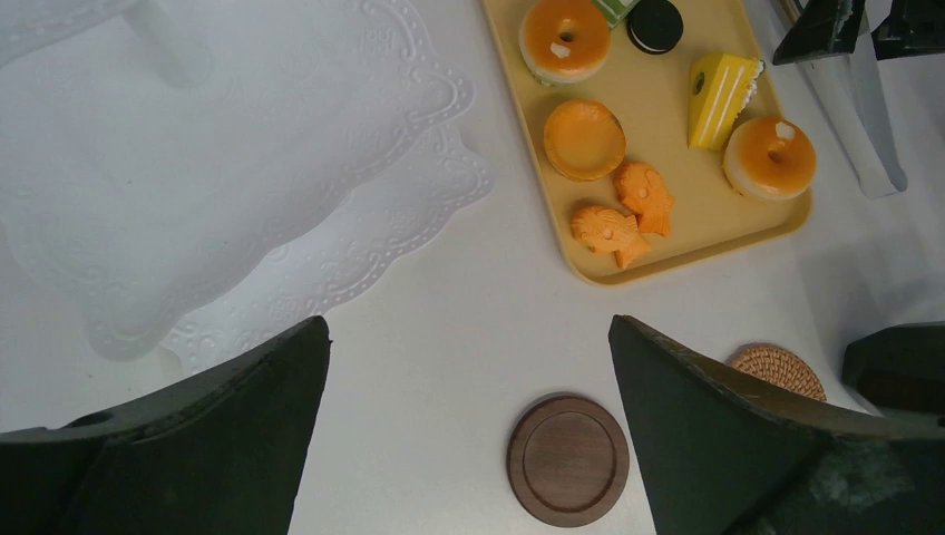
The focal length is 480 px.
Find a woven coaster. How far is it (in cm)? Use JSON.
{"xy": [769, 362], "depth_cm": 37.5}
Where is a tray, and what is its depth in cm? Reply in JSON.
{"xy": [723, 222], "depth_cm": 39.0}
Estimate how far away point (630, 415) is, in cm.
13.1
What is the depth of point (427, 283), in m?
0.352
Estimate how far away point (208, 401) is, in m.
0.083
